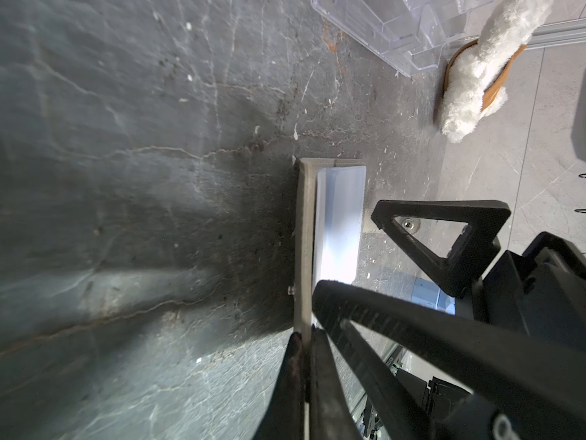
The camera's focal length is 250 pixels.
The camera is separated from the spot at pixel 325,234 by 0.166 meters.
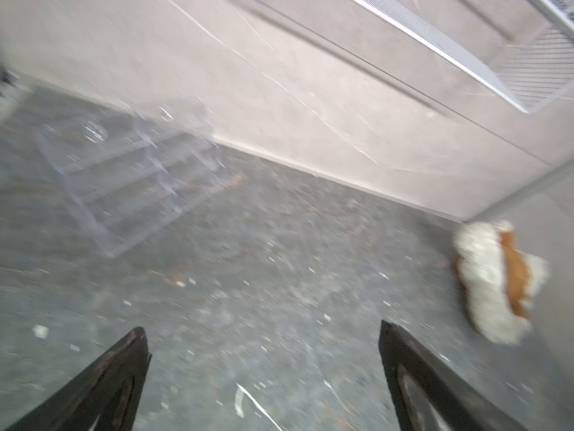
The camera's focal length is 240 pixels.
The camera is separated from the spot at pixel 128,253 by 0.285 meters.
